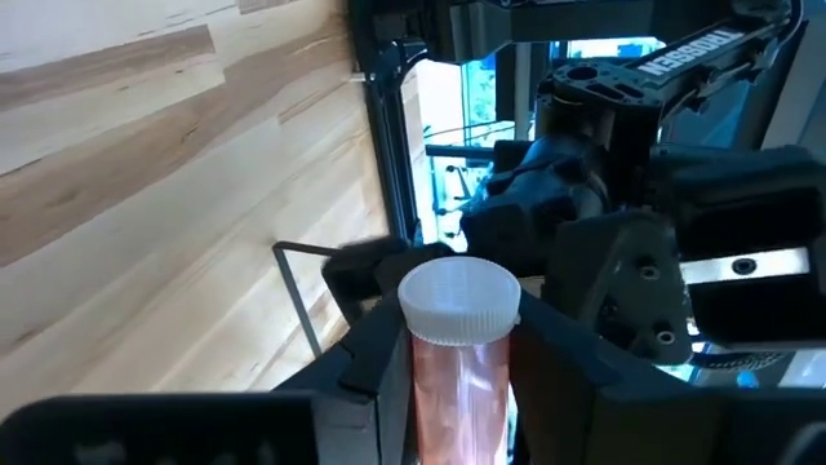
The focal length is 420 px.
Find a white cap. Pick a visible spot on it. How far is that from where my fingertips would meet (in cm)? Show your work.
Where the fingertips would meet: at (462, 303), depth ≈ 10.9 cm
White cap: at (460, 300), depth ≈ 8.7 cm
Forward = object depth − fingertip depth = 8.7 − 10.9 = -2.2 cm
Right of the fingertips ≈ -0.3 cm
Down from the fingertips ≈ -0.4 cm
Total distance = √(forward² + right² + down²) = √((-2.2)² + (-0.3)² + (-0.4)²) = 2.3 cm
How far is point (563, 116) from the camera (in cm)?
19.6
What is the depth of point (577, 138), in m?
0.188
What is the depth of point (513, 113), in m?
0.924
